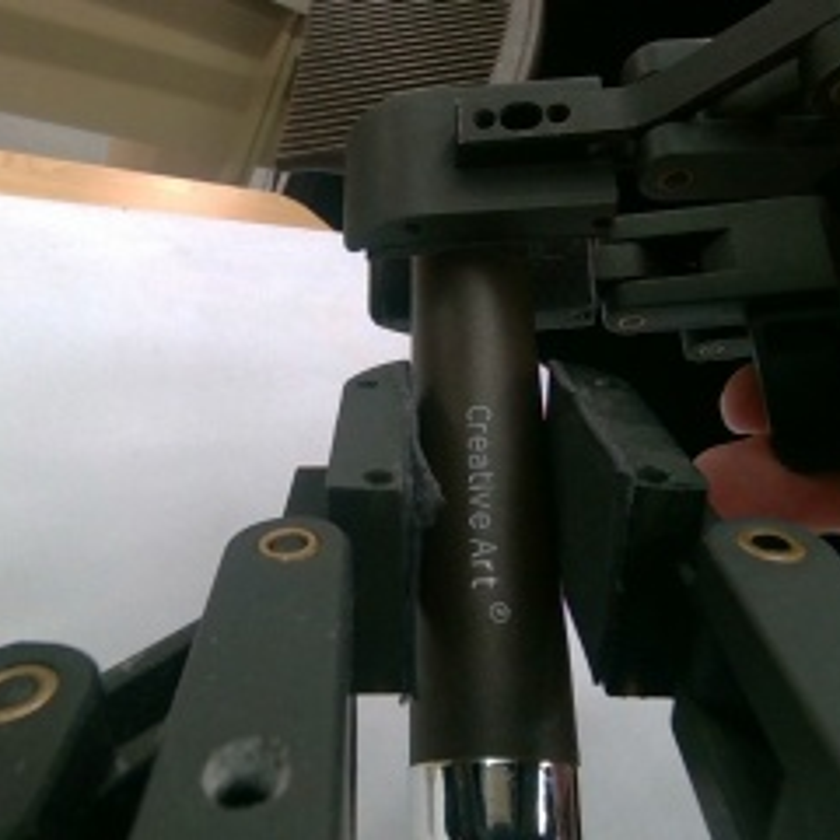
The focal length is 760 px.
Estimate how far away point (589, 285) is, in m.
0.123
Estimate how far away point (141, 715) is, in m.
0.067
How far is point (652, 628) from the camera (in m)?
0.080
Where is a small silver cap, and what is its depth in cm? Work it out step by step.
Pixel: (488, 796)
Opposite edges: (414, 799), (575, 799)
Size in pixels = 575 - 414 = 161 px
Actual size ≈ 1.7 cm
Depth = focal length · actual size / size in pixels = 760 · 1.7 / 161 = 8.0 cm
